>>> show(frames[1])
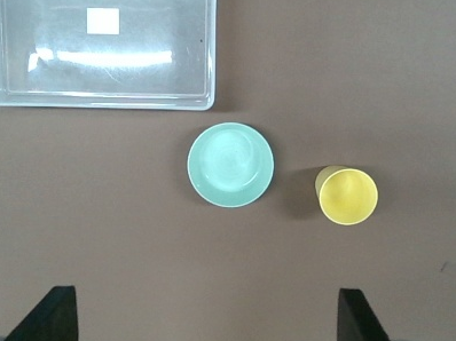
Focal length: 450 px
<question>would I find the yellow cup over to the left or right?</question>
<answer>right</answer>
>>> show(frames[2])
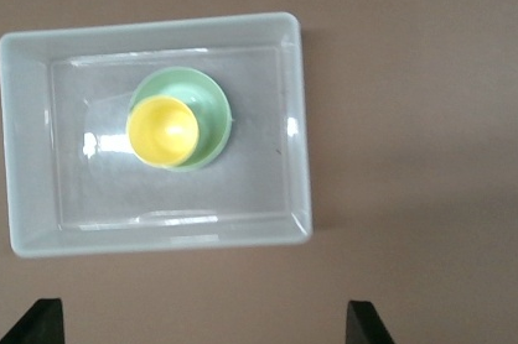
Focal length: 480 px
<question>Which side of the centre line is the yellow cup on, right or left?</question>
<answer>left</answer>
